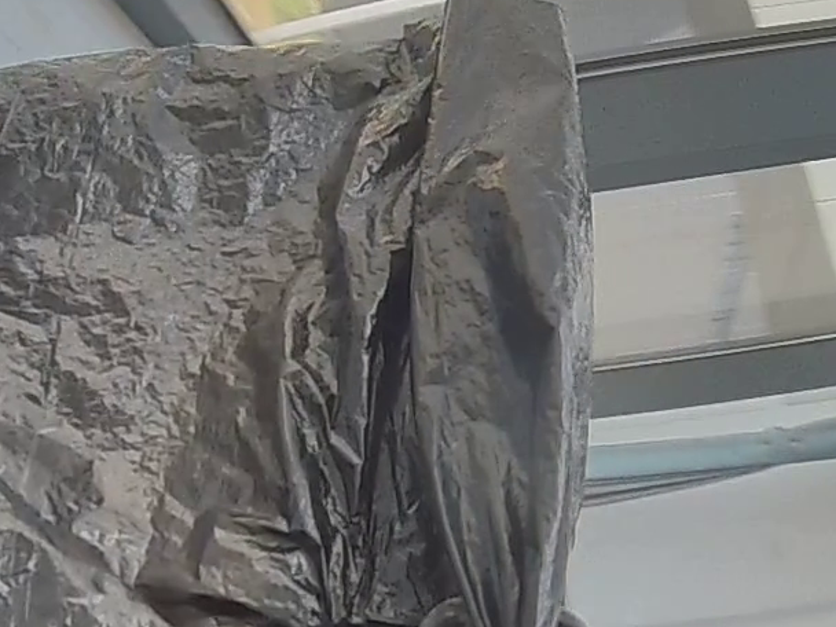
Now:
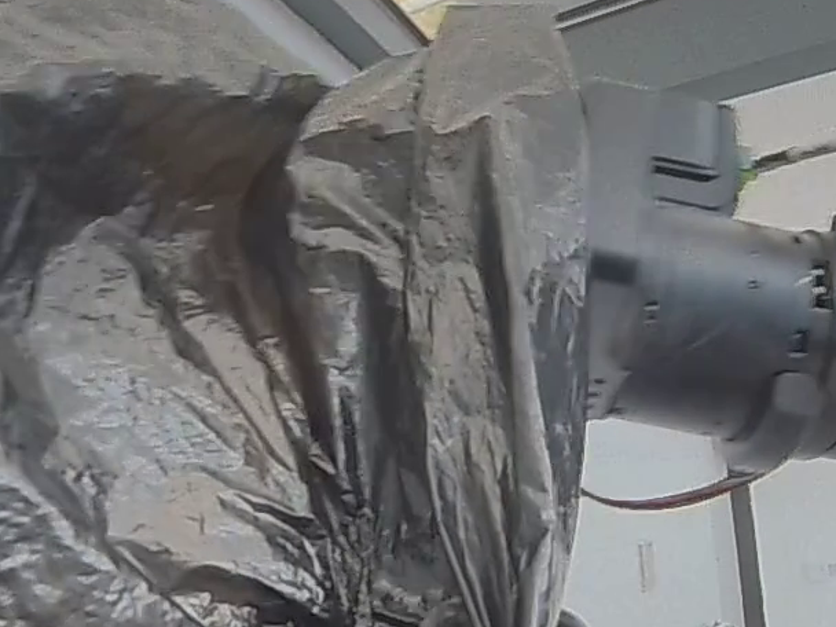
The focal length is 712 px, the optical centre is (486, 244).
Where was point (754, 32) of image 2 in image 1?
[597, 101]
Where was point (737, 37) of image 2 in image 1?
[580, 104]
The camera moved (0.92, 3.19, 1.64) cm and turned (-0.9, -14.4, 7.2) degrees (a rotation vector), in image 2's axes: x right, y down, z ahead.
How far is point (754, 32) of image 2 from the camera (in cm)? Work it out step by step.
Match in image 1: (597, 101)
Lens distortion: too large to triangulate
Depth ≈ 82.6 cm
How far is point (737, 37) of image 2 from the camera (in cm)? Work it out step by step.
Match in image 1: (580, 104)
Lens distortion: too large to triangulate
Depth ≈ 83.3 cm
